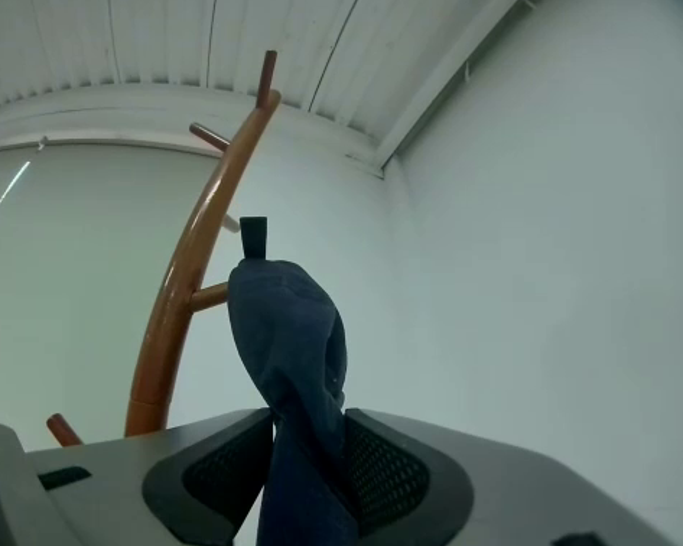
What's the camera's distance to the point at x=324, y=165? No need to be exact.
~123 centimeters
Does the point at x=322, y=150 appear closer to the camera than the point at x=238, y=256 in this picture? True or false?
false
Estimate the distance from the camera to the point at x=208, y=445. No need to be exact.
~5 centimeters
